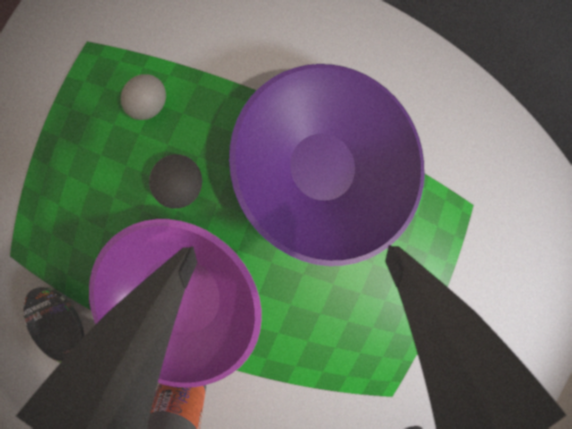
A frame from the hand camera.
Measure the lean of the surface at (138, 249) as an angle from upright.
42 deg
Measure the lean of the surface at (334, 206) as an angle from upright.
54 deg
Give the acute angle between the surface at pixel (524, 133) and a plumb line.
90 deg
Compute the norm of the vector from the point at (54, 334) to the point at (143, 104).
10.1 inches
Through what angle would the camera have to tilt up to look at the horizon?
81 deg
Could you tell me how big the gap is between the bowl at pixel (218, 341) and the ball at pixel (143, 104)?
3.4 inches
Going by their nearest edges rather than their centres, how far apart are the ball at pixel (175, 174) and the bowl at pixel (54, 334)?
5.5 inches
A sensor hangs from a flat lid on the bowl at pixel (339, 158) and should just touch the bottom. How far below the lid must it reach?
1.6 inches
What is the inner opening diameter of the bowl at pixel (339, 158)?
6.0 inches
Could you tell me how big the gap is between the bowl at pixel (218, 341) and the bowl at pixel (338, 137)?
0.9 inches
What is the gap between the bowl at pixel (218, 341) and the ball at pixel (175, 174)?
0.5 inches
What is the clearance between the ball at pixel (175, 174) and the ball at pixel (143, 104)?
1.6 inches
